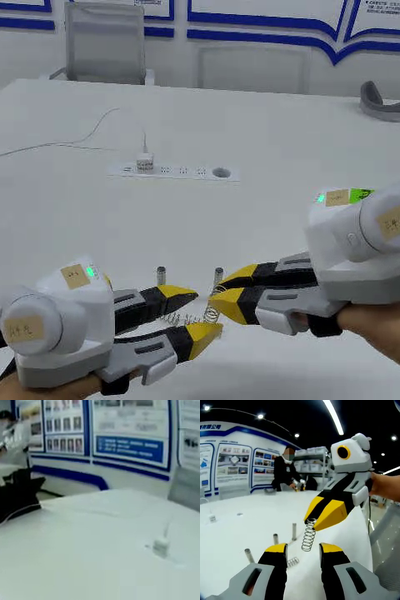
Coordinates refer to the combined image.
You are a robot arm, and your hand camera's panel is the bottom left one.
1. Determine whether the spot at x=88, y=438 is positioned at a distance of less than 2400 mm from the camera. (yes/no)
no
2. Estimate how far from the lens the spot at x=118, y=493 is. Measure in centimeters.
109.2 cm
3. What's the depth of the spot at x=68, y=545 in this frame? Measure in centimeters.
49.3 cm
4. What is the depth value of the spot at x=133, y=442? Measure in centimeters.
256.5 cm
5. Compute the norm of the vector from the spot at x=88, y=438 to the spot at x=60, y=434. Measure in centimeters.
64.4 cm
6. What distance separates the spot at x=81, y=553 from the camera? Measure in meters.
0.467 m
